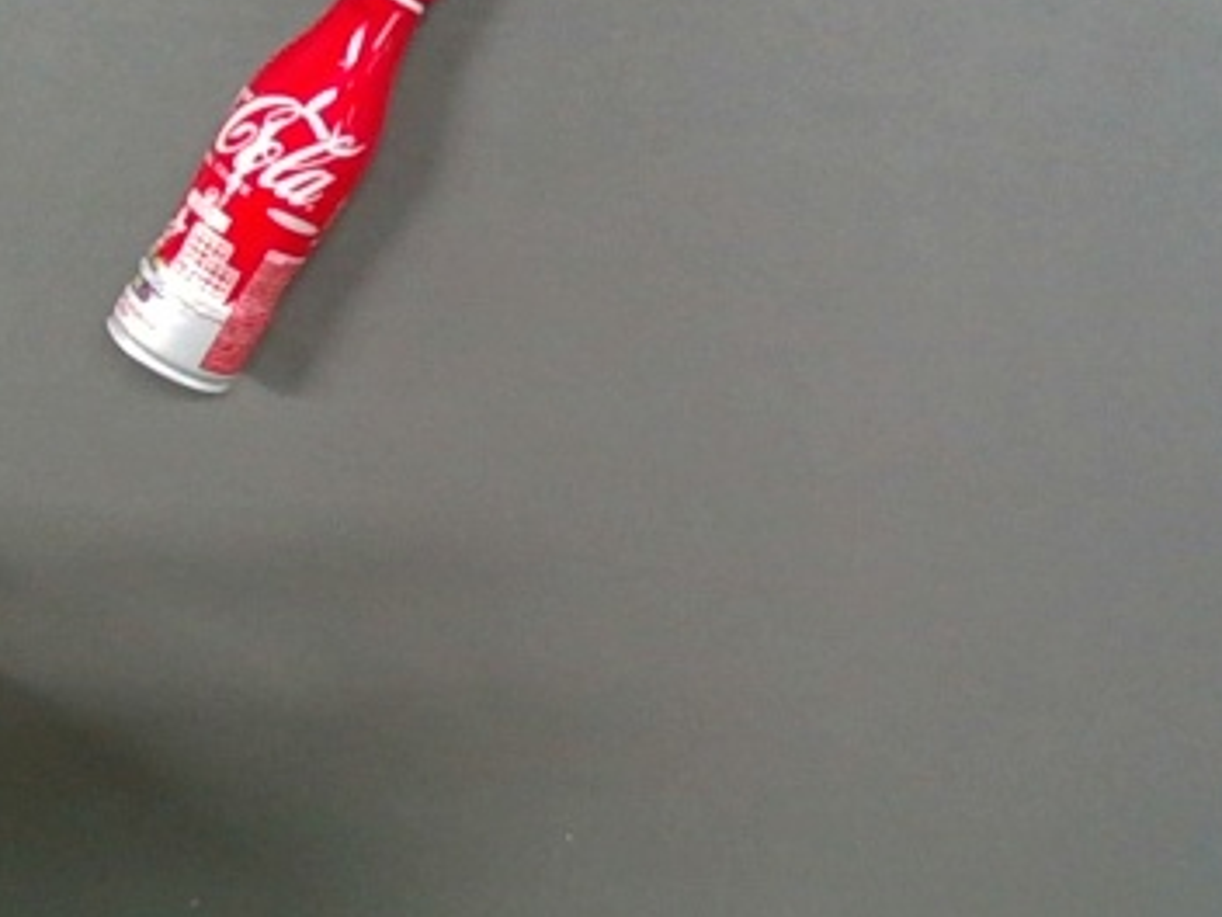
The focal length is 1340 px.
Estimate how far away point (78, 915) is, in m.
0.618
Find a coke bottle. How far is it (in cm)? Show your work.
Position in the image: (272, 164)
Opposite edges: (226, 120), (349, 193)
Span in pixels = √((349 − 226)² + (193 − 120)²) = 143 px
Physical span ≈ 5.0 cm
Depth = focal length × physical span ÷ span in pixels = 1340 × 5.0 ÷ 143 = 46.9 cm
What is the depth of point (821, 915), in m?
0.605
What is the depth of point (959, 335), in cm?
53.9
